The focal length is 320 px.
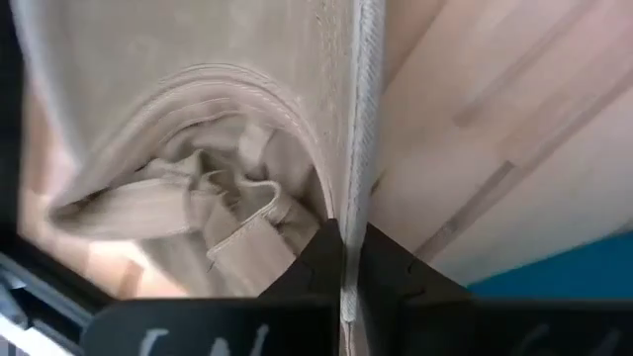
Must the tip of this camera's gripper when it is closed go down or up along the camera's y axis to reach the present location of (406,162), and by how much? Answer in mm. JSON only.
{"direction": "up", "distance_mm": 28}

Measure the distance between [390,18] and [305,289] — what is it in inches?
4.54

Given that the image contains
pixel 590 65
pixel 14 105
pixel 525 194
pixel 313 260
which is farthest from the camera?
pixel 14 105

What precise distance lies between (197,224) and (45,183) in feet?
0.53

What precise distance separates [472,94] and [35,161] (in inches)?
10.92

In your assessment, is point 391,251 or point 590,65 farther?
point 590,65

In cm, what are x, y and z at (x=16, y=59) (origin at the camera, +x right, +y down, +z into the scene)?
(-17.4, -7.0, 18.3)

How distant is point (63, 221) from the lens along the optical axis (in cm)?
18.5

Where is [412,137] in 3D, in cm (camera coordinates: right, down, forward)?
(4.3, -2.0, 14.7)

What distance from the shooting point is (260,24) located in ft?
0.45

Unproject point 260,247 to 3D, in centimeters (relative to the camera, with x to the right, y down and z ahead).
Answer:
(-2.5, 2.9, 13.9)

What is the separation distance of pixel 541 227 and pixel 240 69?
0.16m

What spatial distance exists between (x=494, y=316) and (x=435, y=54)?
121 millimetres

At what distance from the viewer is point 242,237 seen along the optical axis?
0.14 metres

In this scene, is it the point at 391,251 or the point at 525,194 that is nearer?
the point at 391,251

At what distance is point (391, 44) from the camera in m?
0.13

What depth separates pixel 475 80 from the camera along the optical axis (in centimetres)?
13.1

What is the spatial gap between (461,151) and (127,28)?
165mm

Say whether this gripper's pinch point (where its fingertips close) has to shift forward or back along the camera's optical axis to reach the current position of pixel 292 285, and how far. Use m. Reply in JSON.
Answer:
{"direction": "back", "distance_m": 0.046}

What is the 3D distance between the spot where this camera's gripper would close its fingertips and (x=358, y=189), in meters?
0.03

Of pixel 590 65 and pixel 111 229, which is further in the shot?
pixel 111 229

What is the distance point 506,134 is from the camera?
5.34 inches

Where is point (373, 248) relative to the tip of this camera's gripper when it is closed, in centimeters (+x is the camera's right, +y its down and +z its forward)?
(0.4, -0.2, -2.7)

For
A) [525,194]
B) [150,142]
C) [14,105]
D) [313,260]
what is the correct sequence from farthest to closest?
1. [14,105]
2. [150,142]
3. [525,194]
4. [313,260]

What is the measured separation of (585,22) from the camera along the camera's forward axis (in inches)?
4.49

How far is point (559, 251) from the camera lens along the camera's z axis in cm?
14.9

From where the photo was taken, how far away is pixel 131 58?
155 mm
